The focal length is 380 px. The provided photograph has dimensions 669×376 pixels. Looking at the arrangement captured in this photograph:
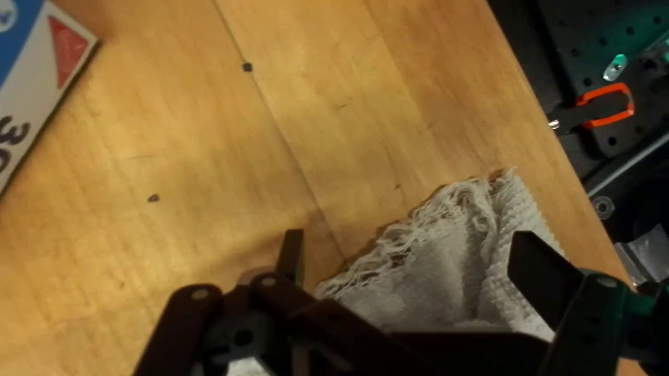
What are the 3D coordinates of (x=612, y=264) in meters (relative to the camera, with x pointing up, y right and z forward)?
(-0.041, 0.154, 0.214)

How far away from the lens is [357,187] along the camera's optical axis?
21.0 cm

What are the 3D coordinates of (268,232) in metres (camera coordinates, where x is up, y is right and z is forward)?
(-0.023, -0.036, 0.206)

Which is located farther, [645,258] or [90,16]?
[645,258]

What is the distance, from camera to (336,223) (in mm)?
208

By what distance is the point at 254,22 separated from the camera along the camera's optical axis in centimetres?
21.3

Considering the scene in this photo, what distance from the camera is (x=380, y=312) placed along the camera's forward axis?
205mm

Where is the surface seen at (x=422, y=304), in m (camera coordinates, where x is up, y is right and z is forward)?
(-0.061, 0.047, 0.206)

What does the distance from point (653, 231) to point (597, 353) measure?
0.299 m

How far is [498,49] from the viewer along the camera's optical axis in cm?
21.9

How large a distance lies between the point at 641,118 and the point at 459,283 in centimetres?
22.5

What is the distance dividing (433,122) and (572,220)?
0.095 meters

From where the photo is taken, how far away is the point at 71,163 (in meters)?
0.203

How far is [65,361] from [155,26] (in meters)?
0.183

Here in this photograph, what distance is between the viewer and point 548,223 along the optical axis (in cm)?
21.2

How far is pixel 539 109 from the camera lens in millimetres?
219

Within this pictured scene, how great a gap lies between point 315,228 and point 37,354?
0.511ft

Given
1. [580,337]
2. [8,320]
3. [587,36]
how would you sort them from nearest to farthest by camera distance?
[580,337] → [8,320] → [587,36]

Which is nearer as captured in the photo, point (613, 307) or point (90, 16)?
point (613, 307)

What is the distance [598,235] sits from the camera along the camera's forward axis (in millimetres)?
215

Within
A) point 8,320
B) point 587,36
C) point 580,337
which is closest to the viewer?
point 580,337

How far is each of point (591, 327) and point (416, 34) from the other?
0.582 ft

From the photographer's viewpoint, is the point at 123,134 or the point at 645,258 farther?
the point at 645,258
